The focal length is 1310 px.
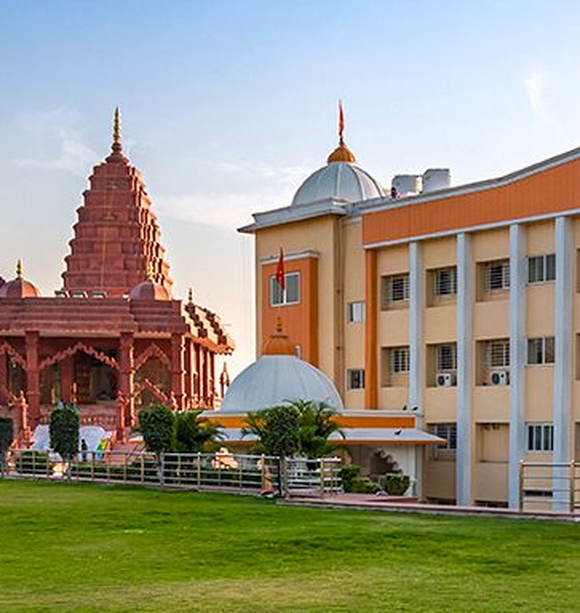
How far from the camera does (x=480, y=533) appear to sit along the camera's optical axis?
22034mm

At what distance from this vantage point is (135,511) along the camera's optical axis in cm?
2834

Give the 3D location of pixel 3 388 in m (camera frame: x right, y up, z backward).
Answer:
(-16.92, -4.82, -78.10)

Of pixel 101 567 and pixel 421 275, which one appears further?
pixel 421 275

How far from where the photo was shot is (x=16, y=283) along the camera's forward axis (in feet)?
259

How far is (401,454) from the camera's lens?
151 ft

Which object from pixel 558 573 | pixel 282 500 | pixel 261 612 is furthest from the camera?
pixel 282 500

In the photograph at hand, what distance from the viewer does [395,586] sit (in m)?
15.8

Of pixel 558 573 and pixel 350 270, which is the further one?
pixel 350 270

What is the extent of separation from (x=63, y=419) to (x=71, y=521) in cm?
2316

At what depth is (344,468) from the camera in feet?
121

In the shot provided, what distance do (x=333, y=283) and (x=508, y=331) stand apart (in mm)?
9580

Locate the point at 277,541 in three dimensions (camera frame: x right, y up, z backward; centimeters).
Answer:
(-20, -373, -2126)

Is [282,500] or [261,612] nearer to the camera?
[261,612]

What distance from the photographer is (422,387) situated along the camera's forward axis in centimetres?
4810

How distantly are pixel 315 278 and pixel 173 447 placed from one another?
13.8 m

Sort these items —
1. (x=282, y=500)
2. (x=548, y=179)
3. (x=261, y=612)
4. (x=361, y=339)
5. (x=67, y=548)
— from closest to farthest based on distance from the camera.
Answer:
(x=261, y=612) < (x=67, y=548) < (x=282, y=500) < (x=548, y=179) < (x=361, y=339)

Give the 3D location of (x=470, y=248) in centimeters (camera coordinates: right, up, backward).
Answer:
(636, 206, -4596)

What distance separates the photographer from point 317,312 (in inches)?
2090

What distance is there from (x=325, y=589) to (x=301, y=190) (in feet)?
135

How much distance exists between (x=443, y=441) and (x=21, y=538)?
25820 millimetres

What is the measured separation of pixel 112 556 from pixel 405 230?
30.5m

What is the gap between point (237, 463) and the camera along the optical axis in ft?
139
